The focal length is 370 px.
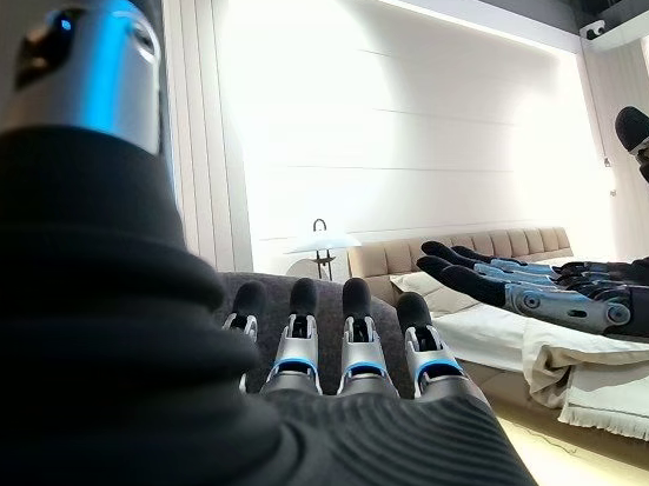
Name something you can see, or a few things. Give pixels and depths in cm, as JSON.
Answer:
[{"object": "white throw", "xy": [626, 379], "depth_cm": 105.1}, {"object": "lamp", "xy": [320, 243], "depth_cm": 197.4}]

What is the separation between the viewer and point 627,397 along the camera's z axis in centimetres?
104.6

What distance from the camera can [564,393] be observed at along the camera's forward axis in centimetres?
115.4

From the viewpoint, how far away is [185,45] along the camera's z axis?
1.697m

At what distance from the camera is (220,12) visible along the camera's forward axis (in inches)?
70.56

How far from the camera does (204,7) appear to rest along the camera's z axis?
176.3cm

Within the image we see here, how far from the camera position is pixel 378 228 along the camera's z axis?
7.221 feet

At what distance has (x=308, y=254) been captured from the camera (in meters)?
1.953
